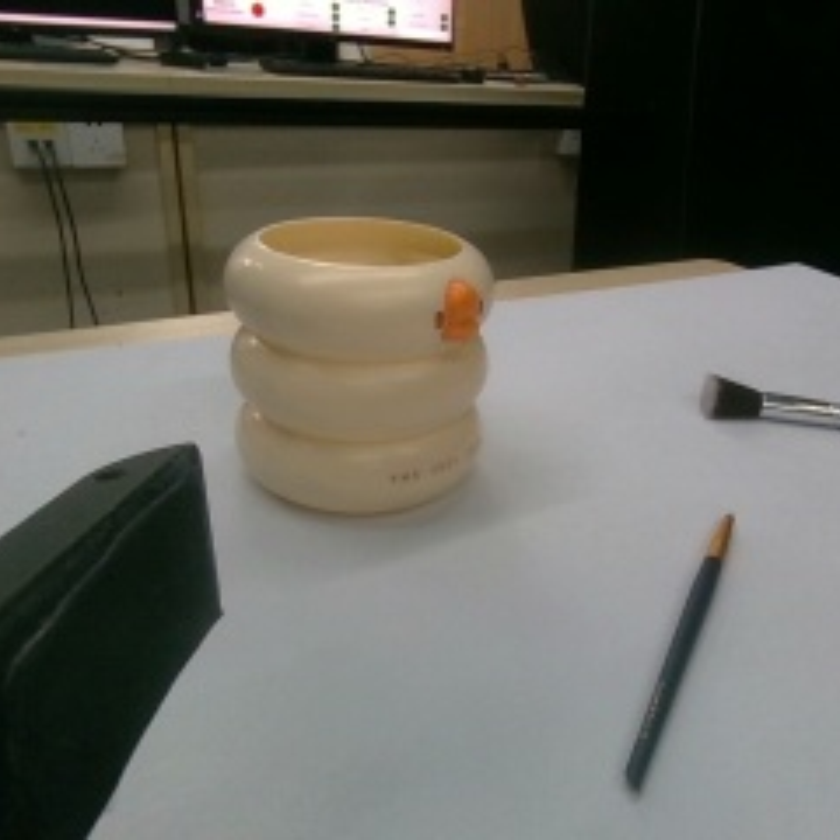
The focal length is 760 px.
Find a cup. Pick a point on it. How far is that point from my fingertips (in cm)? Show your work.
Where the fingertips would meet: pixel (565, 470), depth ≈ 11.4 cm
Cup: pixel (358, 365), depth ≈ 27.1 cm
Forward = object depth − fingertip depth = 27.1 − 11.4 = 15.7 cm
Right of the fingertips ≈ -6.0 cm
Down from the fingertips ≈ -2.7 cm
Distance = √(forward² + right² + down²) = √(15.7² + (-6.0)² + (-2.7)²) = 17.0 cm
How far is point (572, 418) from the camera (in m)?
0.395
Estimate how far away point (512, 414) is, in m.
0.395
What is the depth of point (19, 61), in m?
1.394
